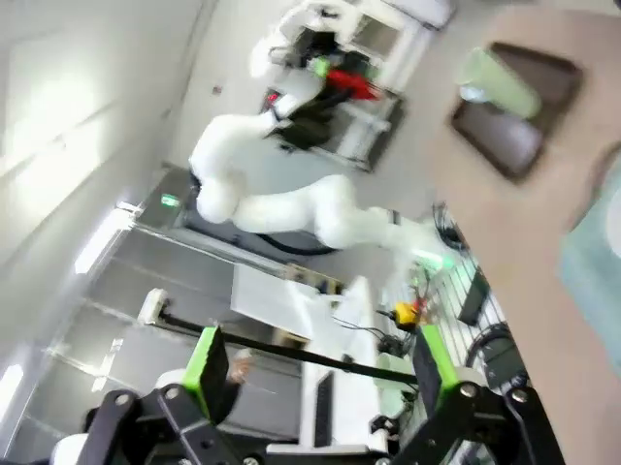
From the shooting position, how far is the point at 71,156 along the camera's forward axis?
7.160 ft

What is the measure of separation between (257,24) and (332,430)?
4.10 metres

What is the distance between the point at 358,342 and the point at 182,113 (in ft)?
13.63

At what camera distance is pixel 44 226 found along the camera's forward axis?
2.10 meters

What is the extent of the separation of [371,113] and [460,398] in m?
4.34

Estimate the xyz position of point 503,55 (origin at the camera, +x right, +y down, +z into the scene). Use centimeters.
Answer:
(48.2, -47.6, 72.0)

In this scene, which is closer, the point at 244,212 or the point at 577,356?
the point at 577,356

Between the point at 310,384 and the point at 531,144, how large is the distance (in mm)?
1296

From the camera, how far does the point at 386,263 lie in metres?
2.96

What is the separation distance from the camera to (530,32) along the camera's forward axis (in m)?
0.62

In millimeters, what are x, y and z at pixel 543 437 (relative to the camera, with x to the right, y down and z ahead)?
(61, 52, 69)

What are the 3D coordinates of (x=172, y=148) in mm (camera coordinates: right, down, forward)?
(-2011, -1316, 4586)

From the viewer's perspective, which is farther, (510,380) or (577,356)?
(510,380)

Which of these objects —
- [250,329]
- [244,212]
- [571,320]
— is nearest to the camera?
[571,320]

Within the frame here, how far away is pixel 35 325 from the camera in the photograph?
2.27 meters

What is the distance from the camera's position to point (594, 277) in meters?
0.36

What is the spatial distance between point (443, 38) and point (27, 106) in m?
3.78

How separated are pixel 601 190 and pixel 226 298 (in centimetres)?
349.1

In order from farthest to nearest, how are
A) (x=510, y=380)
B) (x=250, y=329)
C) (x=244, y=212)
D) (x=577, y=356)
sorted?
(x=250, y=329) → (x=244, y=212) → (x=510, y=380) → (x=577, y=356)

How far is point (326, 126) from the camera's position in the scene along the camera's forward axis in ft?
13.66

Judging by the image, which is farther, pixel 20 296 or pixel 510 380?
pixel 20 296

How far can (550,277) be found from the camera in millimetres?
458

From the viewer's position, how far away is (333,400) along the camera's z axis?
47.59 inches
